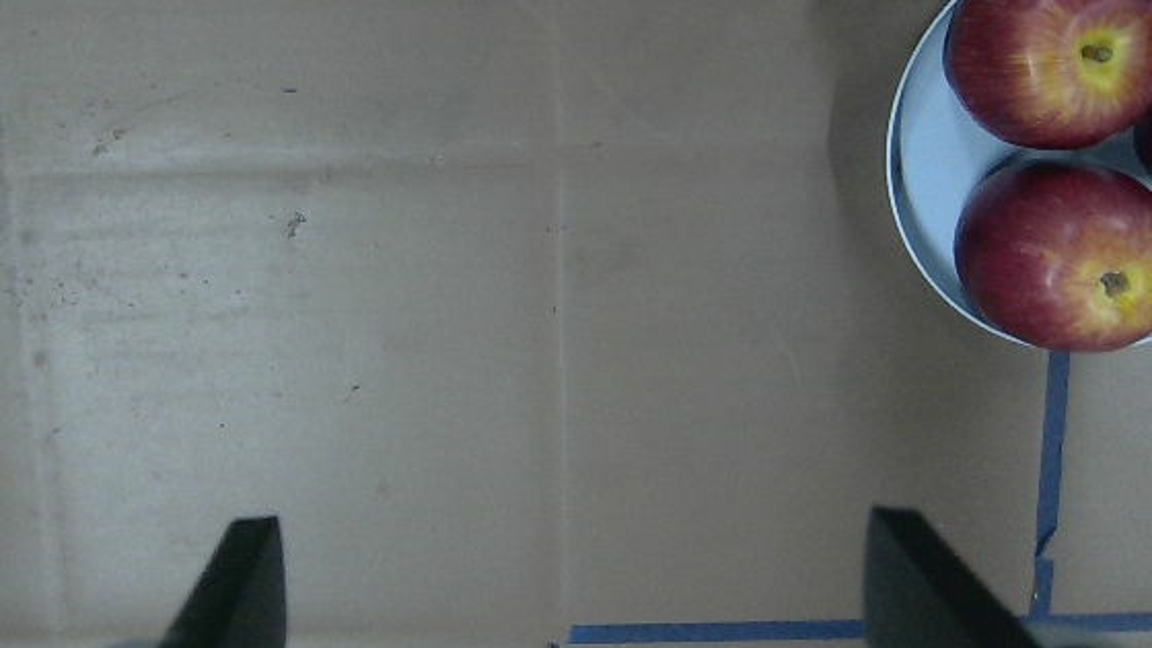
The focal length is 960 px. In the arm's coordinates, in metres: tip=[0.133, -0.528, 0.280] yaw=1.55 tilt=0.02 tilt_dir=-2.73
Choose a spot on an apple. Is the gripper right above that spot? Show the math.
Apple: at (1050, 38)
Spot straight below the gripper: (534, 270)
Error right in the picture ≈ 0.188 m
Error up in the picture ≈ 0.094 m
Picture right, in the arm's axes = (cos(yaw), sin(yaw)) = (cos(1.55), sin(1.55)) = (0.021, 1.000)
Picture up, in the arm's axes = (-sin(yaw), cos(yaw)) = (-1.000, 0.021)
Move = error right × picture right + error up × picture up = 0.188 × (0.021, 1.000) + 0.094 × (-1.000, 0.021) = (-0.090, 0.190) m
Target = tip + move = (0.133, -0.528) + (-0.090, 0.190) = (0.043, -0.338) m
Distance to move = √((-0.090)² + 0.190²) = 0.210 m
Lined up (within 0.02 m)? 0.210 ≥ 0.02, so no
